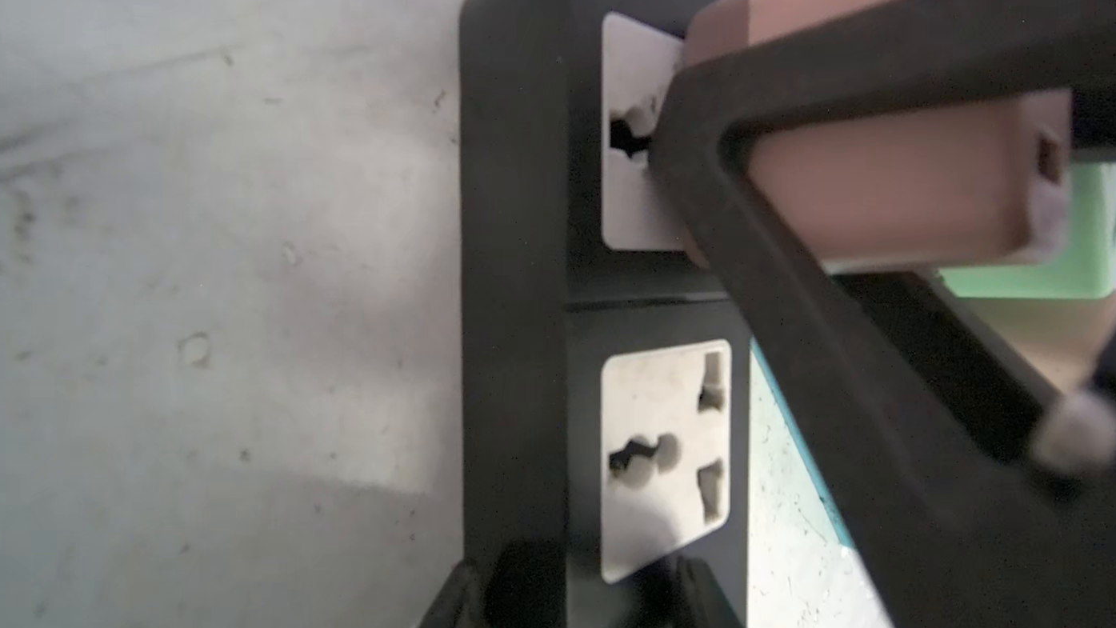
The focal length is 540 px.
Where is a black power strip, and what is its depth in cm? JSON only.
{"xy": [517, 278], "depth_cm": 8.9}
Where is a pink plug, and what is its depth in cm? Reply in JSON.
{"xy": [899, 180], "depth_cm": 6.1}
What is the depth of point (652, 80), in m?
0.089
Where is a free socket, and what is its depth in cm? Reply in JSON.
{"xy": [649, 386], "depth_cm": 9.2}
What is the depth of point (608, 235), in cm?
8.5
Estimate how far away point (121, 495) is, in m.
0.072
